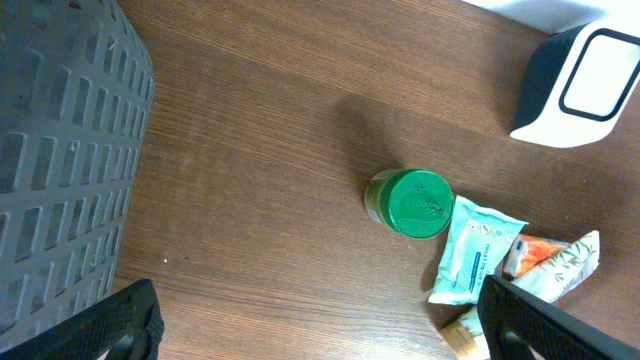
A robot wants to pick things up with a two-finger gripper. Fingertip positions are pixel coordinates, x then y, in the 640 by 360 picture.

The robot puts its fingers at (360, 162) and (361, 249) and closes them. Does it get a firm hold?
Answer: No

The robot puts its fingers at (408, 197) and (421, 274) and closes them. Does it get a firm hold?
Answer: No

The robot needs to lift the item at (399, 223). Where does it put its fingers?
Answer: [[400, 243], [418, 160]]

